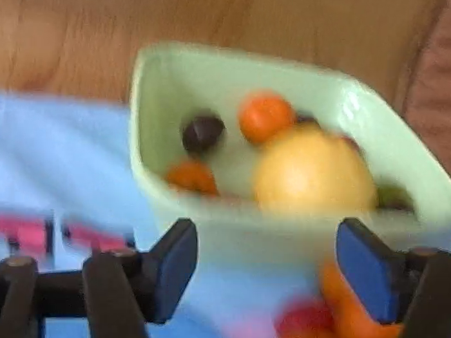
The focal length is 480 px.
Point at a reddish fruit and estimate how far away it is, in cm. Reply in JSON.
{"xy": [263, 115], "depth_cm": 31.8}
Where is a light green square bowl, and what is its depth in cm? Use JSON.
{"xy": [178, 80], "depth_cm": 32.0}
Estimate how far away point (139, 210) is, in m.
0.242
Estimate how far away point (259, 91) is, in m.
0.341
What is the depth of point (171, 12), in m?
0.356
